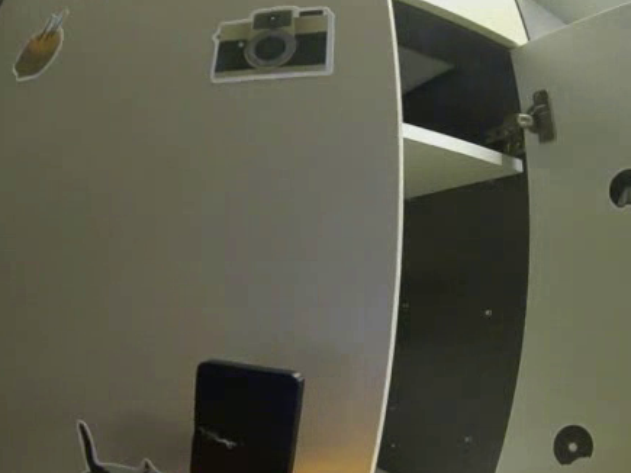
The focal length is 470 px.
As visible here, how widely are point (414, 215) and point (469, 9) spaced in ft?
1.04

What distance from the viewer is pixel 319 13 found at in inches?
6.47

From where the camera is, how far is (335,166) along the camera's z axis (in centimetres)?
15.3

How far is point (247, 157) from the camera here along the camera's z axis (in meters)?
0.16

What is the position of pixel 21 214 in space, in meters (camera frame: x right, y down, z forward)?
(-0.129, -0.014, 0.175)

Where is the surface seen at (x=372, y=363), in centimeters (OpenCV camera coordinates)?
(1.9, 4.4, 14.0)

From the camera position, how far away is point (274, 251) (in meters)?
0.15

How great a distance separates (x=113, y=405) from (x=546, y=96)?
1.535 ft

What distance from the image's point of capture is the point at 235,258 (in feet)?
0.50

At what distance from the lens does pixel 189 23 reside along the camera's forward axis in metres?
0.17

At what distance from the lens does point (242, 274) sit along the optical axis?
0.15 meters

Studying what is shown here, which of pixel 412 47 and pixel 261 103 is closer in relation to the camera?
pixel 261 103

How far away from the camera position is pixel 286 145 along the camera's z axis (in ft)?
0.51

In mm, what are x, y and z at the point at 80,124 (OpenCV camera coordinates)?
(-97, -57, 173)

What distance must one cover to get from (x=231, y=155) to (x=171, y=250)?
0.141 feet

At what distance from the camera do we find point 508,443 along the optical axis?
402 millimetres

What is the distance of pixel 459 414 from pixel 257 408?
1.552 ft

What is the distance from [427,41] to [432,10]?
6.6 centimetres

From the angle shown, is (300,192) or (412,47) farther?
(412,47)

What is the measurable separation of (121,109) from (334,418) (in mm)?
154
